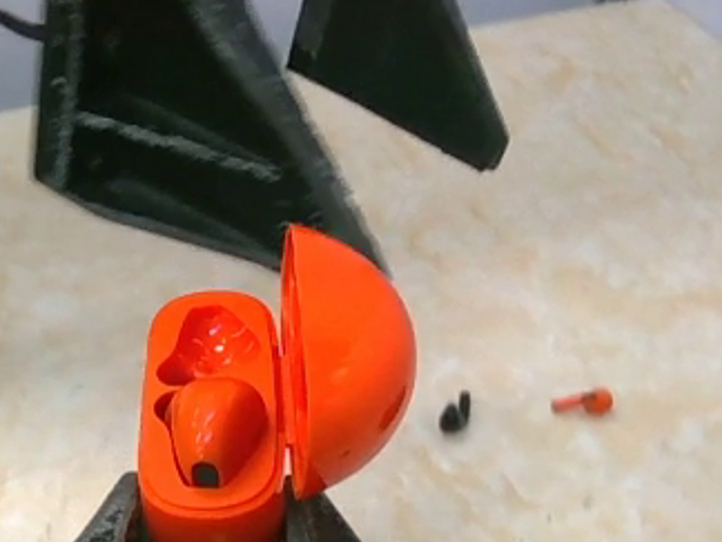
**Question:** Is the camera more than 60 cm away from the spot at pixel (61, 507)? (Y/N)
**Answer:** N

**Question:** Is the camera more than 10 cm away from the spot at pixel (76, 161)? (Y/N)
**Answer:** Y

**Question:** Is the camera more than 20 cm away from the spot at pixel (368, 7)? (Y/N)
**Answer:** Y

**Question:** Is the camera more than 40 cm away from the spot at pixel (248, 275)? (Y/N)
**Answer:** Y

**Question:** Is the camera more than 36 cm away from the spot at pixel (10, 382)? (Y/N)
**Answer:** Y

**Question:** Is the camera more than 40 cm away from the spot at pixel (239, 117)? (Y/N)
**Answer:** N

